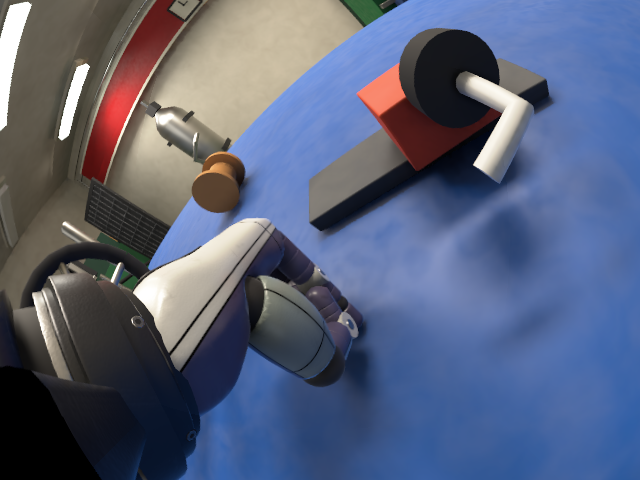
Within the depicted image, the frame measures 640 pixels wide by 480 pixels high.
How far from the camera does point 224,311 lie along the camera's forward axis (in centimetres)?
6.2

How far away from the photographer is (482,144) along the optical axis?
0.15m

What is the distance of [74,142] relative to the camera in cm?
358.9

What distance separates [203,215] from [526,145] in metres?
0.78

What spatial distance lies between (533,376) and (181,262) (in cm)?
15.8

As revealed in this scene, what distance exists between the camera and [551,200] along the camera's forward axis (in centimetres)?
9.7

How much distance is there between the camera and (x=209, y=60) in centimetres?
333.9

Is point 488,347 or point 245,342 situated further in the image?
point 488,347

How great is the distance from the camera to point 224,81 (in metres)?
3.72

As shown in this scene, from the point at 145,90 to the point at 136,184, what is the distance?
259.7 centimetres

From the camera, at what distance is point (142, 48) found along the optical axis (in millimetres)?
2617

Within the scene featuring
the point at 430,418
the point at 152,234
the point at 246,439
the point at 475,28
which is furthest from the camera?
the point at 152,234

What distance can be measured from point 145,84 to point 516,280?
5.61 m

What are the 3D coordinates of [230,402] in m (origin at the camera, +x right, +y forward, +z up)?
(-0.095, 0.204, -0.173)

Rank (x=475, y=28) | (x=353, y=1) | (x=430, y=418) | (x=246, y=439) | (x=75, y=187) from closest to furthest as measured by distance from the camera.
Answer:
(x=430, y=418) < (x=246, y=439) < (x=475, y=28) < (x=353, y=1) < (x=75, y=187)

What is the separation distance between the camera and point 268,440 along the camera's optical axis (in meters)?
0.15

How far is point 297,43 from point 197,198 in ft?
14.95

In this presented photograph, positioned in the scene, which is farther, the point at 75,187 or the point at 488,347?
the point at 75,187

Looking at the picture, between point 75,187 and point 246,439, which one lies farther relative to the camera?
point 75,187

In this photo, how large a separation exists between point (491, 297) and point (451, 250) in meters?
0.04

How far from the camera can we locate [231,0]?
8.306 ft

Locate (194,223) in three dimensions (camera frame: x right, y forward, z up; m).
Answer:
(-0.433, 0.755, 0.057)

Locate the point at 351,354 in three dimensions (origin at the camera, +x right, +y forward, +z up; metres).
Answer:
(0.021, 0.150, -0.077)
